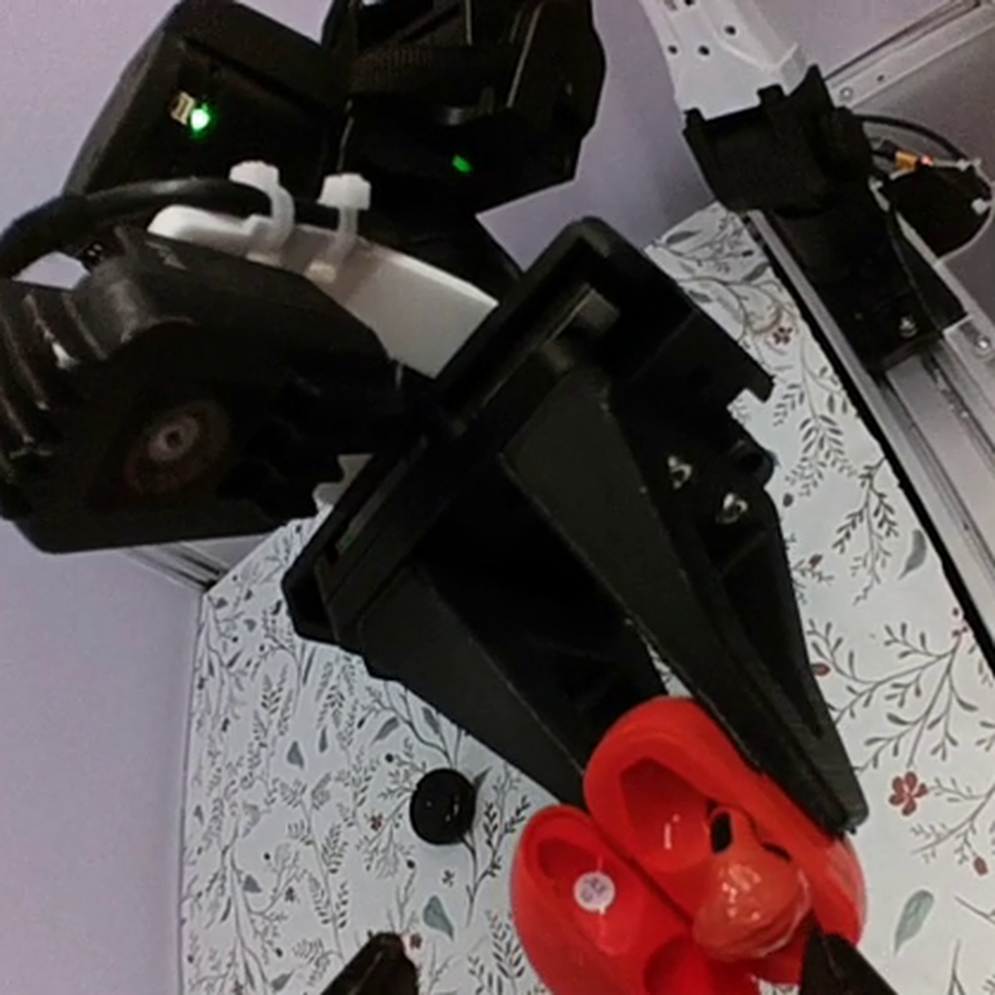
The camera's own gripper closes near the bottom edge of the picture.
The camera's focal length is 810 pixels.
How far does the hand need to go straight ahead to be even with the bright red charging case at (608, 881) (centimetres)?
1.7 centimetres
